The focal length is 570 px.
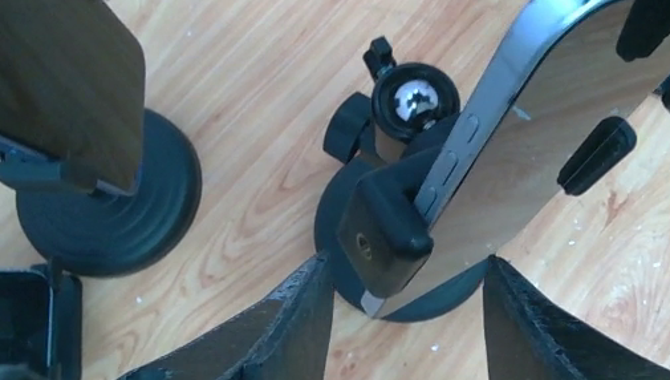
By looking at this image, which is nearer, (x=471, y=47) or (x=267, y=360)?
(x=267, y=360)

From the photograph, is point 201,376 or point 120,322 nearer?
point 201,376

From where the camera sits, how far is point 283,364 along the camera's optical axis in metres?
0.09

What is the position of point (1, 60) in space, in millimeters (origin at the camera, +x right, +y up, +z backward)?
(-90, 35, -171)

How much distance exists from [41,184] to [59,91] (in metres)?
0.03

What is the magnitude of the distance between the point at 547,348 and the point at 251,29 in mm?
365

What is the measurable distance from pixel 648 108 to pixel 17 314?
15.22 inches

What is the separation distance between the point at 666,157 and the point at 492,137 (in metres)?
0.31

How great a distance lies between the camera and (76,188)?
8.15 inches

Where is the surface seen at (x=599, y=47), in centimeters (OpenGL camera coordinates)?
(4.5, 2.4, -9.3)

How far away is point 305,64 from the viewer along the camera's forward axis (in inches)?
15.70

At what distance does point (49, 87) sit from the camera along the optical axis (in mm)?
195

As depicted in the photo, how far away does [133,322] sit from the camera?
36.8 centimetres

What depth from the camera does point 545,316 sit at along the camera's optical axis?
9.8 cm

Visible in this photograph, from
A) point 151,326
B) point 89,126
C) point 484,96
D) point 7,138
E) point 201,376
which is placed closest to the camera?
point 201,376

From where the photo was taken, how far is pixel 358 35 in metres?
0.40

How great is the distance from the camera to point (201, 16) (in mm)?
418

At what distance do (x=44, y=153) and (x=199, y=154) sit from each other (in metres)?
0.20

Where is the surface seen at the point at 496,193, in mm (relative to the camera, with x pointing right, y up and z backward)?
(40, -1, -139)

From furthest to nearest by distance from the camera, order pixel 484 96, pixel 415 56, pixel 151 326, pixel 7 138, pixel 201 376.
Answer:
pixel 415 56 > pixel 151 326 > pixel 7 138 > pixel 484 96 > pixel 201 376

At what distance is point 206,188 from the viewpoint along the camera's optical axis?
1.262 ft
